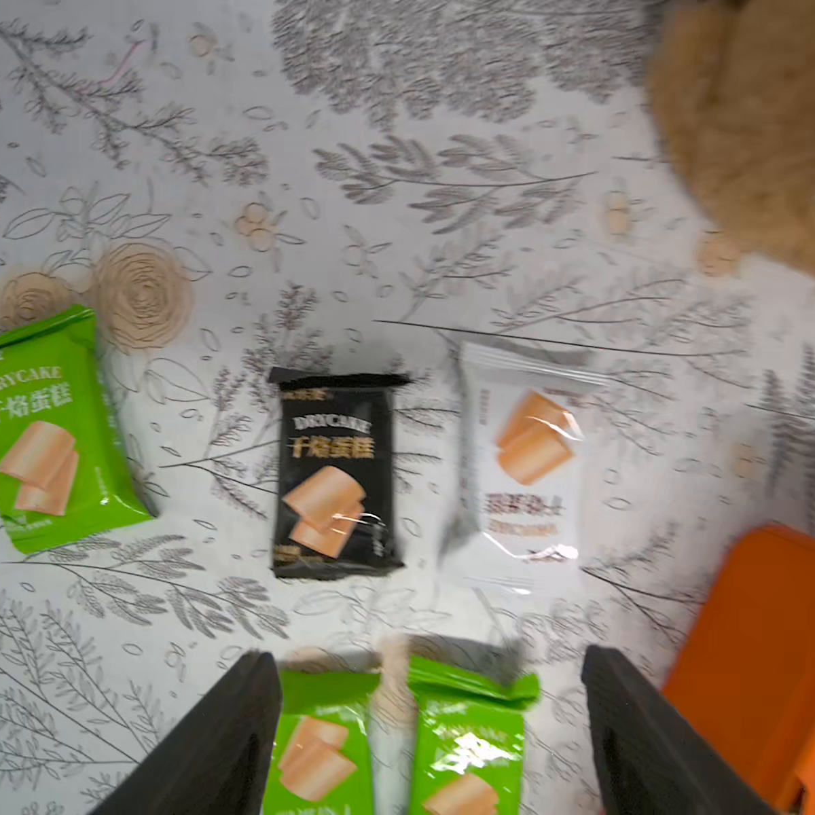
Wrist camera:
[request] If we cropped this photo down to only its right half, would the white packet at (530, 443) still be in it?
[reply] yes
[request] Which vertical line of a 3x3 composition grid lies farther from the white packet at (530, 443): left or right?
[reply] left
